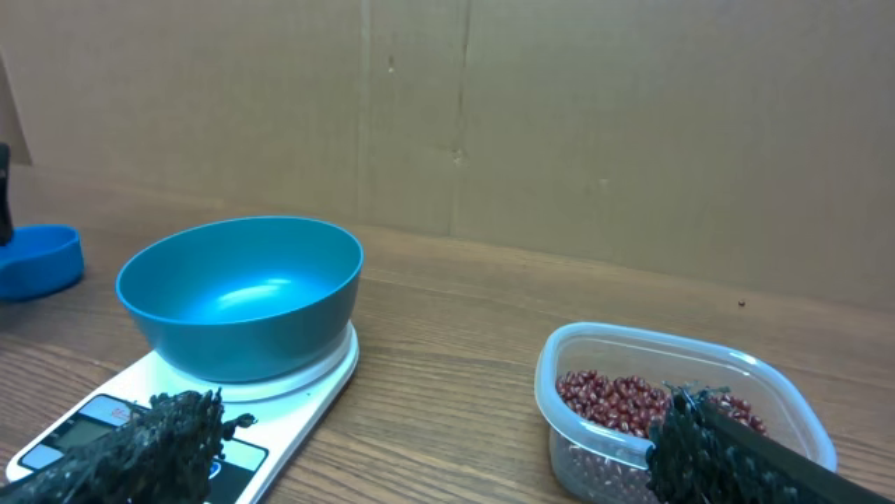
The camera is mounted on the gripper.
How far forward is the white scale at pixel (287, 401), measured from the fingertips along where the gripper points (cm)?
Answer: 17.3 centimetres along the approach axis.
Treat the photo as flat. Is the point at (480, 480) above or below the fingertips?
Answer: In the photo, the point at (480, 480) is below the fingertips.
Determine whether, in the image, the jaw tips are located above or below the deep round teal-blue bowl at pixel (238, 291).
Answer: In the image, the jaw tips are below the deep round teal-blue bowl at pixel (238, 291).
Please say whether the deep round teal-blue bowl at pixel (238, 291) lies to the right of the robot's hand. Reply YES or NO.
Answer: NO
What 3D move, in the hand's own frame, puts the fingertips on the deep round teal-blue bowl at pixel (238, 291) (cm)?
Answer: Go 18.4 centimetres left, 13.0 centimetres down and 27.7 centimetres forward.
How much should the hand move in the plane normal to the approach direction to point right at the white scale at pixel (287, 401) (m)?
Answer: To center the white scale at pixel (287, 401) on the tool axis, the gripper moves 0.111 metres left and 0.158 metres down.
